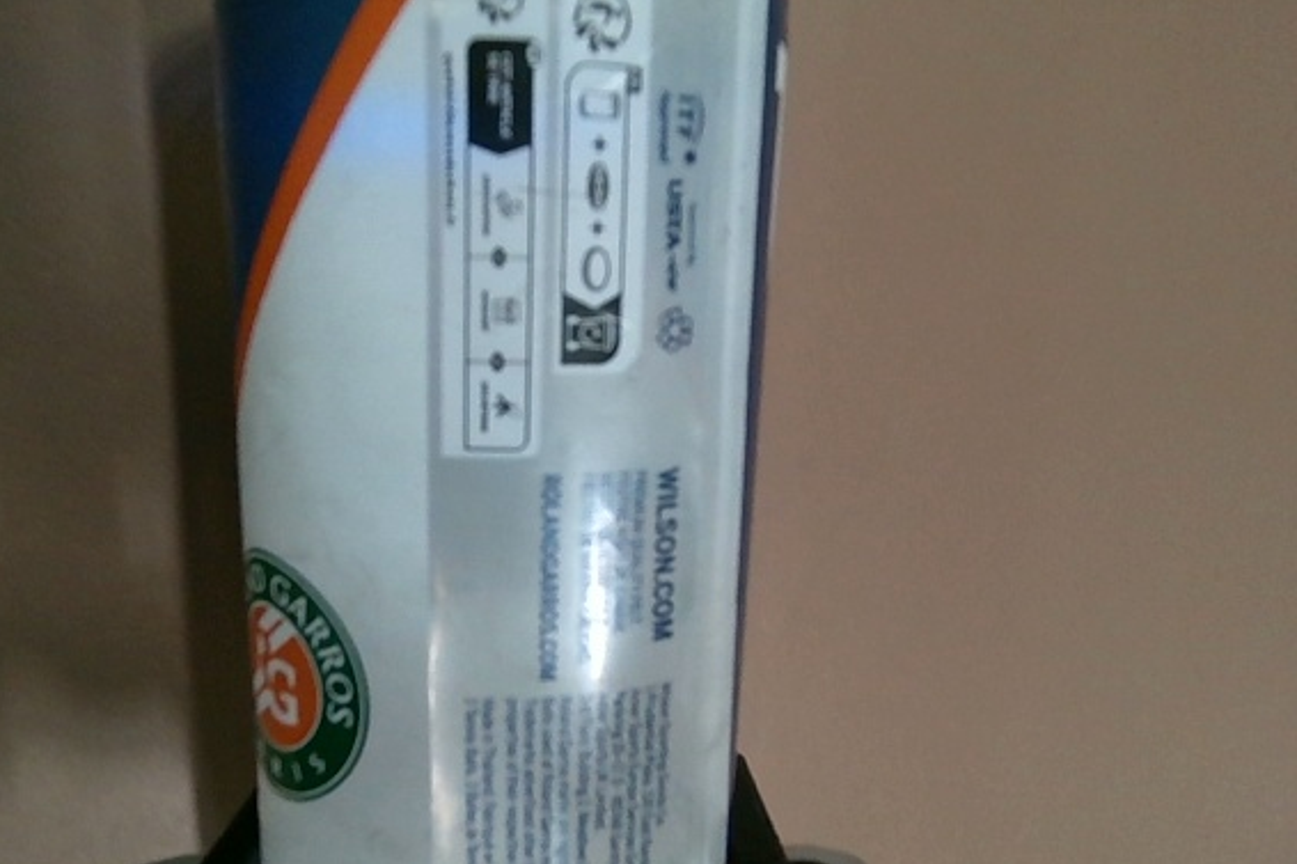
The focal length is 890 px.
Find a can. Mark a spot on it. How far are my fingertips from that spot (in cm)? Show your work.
Where the fingertips would meet: pixel (510, 798), depth: about 16.4 cm
Can: pixel (500, 127), depth: about 8.7 cm
Ahead = object depth - fingertip depth = 8.7 - 16.4 = -7.7 cm
Right of the fingertips: about 0.4 cm
Down from the fingertips: about -9.4 cm
Total distance = sqrt(ahead^2 + right^2 + down^2) = sqrt((-7.7)^2 + 0.4^2 + (-9.4)^2) = 12.2 cm
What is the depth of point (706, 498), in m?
0.10
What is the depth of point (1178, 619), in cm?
27.6
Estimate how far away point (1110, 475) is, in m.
0.25
